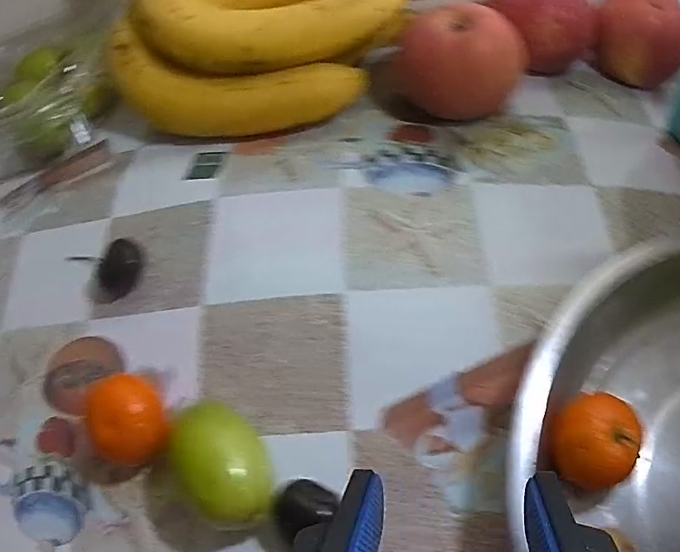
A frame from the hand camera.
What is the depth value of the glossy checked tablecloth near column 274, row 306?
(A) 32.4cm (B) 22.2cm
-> B
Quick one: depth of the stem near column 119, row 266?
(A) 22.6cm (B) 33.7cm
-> A
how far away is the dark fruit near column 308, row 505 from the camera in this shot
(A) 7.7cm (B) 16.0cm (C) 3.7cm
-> B
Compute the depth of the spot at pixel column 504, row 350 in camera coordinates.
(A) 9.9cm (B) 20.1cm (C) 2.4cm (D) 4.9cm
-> B
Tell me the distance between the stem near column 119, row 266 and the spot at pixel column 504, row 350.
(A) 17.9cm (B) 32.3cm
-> A
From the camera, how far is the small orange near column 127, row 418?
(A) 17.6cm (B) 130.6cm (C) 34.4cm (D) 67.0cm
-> A
